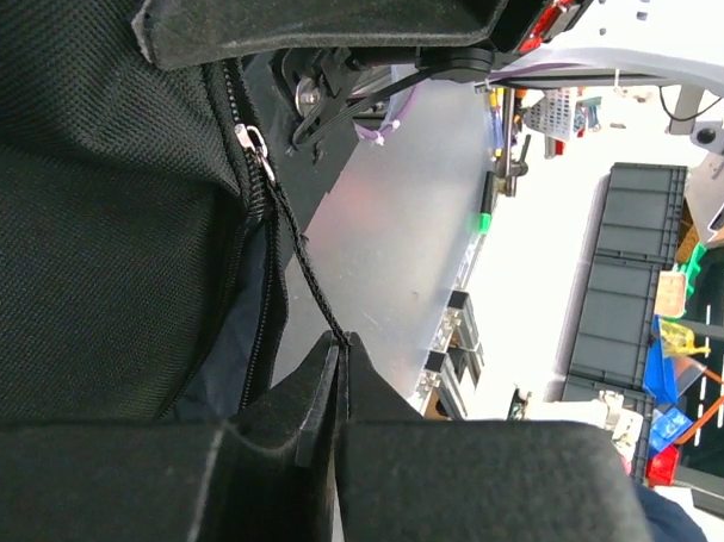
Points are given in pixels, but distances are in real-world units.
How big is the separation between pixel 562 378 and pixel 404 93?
1942 mm

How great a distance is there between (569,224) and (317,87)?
235.1 centimetres

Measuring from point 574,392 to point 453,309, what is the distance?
1595mm

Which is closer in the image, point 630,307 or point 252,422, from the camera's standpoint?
point 252,422

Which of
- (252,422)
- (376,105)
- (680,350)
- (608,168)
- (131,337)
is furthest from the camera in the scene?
(608,168)

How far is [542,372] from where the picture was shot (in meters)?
2.113

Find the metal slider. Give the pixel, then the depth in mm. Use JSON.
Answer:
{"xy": [249, 138], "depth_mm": 119}

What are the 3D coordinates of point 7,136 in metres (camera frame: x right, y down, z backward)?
(-0.076, -0.029, -0.100)

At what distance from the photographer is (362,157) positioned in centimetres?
43.3

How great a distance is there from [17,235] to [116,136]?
0.147ft

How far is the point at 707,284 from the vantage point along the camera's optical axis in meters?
2.430

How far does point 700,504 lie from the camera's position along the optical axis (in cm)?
211.7

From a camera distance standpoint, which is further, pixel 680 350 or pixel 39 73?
pixel 680 350

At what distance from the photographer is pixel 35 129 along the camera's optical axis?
93 millimetres

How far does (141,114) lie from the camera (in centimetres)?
9.8

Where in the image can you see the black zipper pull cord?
(313, 284)

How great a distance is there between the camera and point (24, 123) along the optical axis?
0.092 m

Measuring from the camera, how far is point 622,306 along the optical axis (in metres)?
2.159

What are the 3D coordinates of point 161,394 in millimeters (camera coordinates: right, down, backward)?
(-68, 42, -156)
